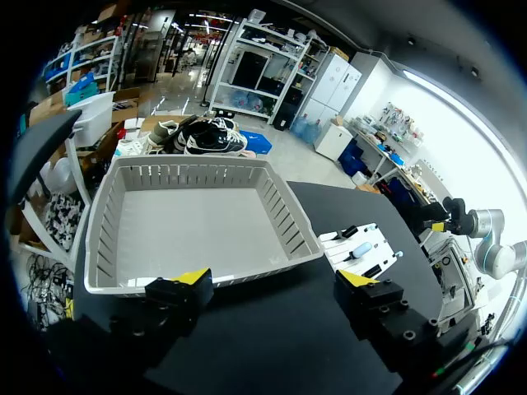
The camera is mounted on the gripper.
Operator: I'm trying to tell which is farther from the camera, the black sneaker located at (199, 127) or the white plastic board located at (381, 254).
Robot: the black sneaker
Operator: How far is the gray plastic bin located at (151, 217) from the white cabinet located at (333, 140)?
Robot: ~2962 millimeters
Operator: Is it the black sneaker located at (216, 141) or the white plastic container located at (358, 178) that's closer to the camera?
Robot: the black sneaker
